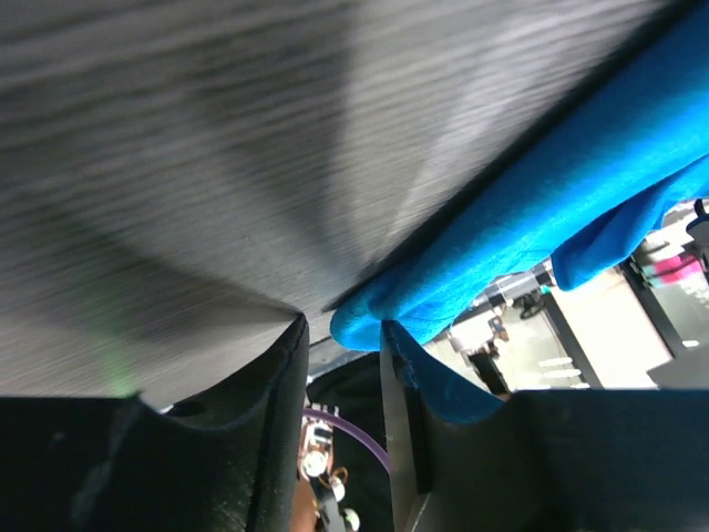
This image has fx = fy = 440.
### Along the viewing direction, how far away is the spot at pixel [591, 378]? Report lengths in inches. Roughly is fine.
The z-distance from the camera to the spot at pixel [591, 378] is 140 in.

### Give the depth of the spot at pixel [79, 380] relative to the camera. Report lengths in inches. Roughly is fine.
The spot at pixel [79, 380] is at a depth of 4 in.

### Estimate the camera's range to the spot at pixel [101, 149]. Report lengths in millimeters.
Along the camera's viewing axis, the spot at pixel [101, 149] is 33 mm out.

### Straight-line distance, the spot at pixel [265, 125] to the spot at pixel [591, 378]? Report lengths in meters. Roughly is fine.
The vector from the spot at pixel [265, 125] to the spot at pixel [591, 378] has a length of 4.11 m.

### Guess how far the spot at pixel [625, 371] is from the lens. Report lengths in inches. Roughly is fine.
The distance from the camera to the spot at pixel [625, 371] is 139 in.

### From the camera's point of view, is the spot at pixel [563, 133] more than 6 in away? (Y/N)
N

